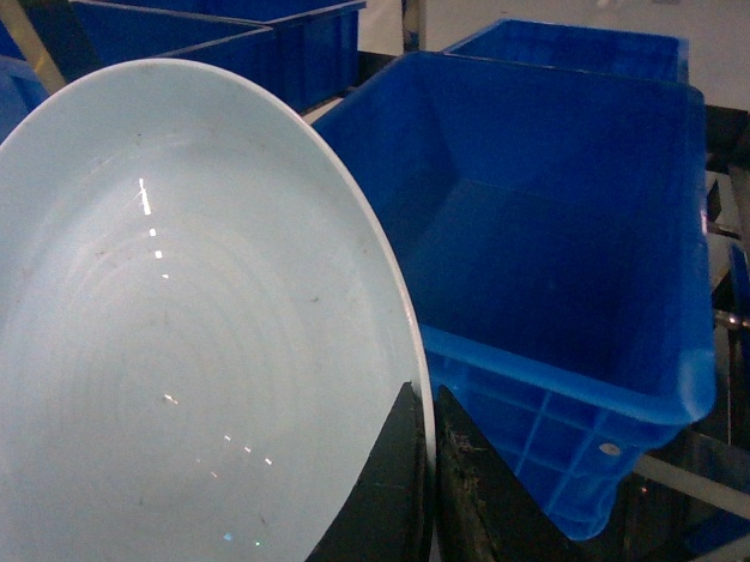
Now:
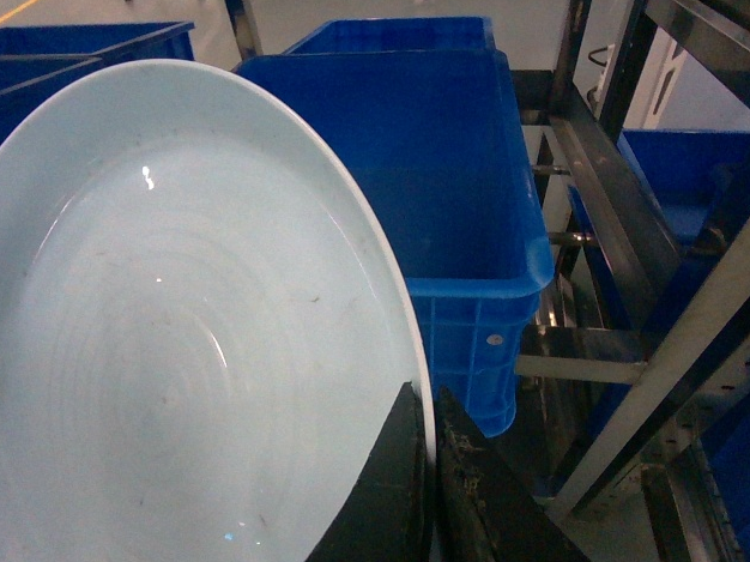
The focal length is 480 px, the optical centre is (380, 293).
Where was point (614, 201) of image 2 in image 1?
out of view
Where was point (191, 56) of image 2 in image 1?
[355, 35]
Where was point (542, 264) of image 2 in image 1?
[699, 386]
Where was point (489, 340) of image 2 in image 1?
[602, 448]
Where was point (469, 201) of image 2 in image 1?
[609, 249]
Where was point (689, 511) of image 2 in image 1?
out of view
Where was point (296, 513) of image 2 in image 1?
moved
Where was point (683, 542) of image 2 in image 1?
out of view
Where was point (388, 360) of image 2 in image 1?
moved
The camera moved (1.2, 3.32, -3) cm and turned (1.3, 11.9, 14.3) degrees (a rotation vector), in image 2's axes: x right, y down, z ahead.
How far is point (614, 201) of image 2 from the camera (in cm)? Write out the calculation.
In image 1: out of view, so can't triangulate
Depth by eye ≈ 66.6 cm
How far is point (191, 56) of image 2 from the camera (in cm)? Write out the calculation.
In image 1: (355, 35)
Lens distortion: small
Corrected for the turn = (355, 35) rotated by (-1.3, -11.9, -14.3) degrees = (189, 64)
Parallax in y = 64 - 56 = 8 px, too small to triangulate
Depth by eye ≈ 103.1 cm
